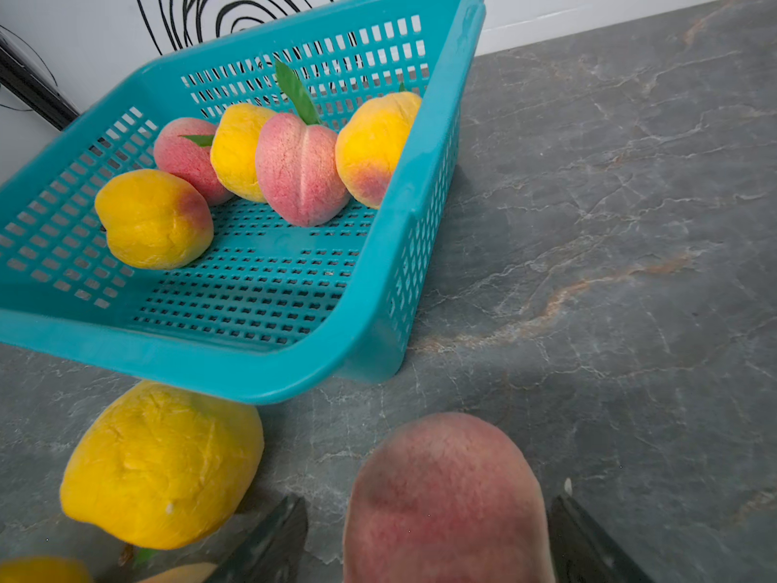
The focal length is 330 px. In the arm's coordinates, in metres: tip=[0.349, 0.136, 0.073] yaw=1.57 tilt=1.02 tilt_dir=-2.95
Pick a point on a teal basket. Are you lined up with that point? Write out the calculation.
Teal basket: pixel (172, 353)
Going straight down, the gripper lands at: (448, 479)
Gap right in the image ≈ -0.079 m
Gap up in the image ≈ 0.032 m
Image right, in the arm's axes = (cos(yaw), sin(yaw)) = (cos(1.57), sin(1.57)) = (0.001, 1.000)
Image up, in the arm's axes = (-sin(yaw), cos(yaw)) = (-1.000, 0.001)
Move = gap right × image right + gap up × image up = -0.079 × (0.001, 1.000) + 0.032 × (-1.000, 0.001) = (-0.032, -0.079) m
Goal = tip + move = (0.349, 0.136) + (-0.032, -0.079) = (0.317, 0.057) m
Distance to move = √((-0.032)² + (-0.079)²) = 0.085 m
Lined up (within 0.02 m)? 0.085 ≥ 0.02, so no
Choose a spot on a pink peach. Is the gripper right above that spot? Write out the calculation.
Pink peach: pixel (446, 469)
Going straight down, the gripper lands at: (448, 479)
Gap right in the image ≈ -0.001 m
Gap up in the image ≈ 0.003 m
Image right, in the arm's axes = (cos(yaw), sin(yaw)) = (cos(1.57), sin(1.57)) = (0.001, 1.000)
Image up, in the arm's axes = (-sin(yaw), cos(yaw)) = (-1.000, 0.001)
Move = gap right × image right + gap up × image up = -0.001 × (0.001, 1.000) + 0.003 × (-1.000, 0.001) = (-0.003, -0.001) m
Goal = tip + move = (0.349, 0.136) + (-0.003, -0.001) = (0.346, 0.135) m
Distance to move = √((-0.003)² + (-0.001)²) = 0.003 m
Lined up (within 0.02 m)? 0.003 < 0.02, so yes
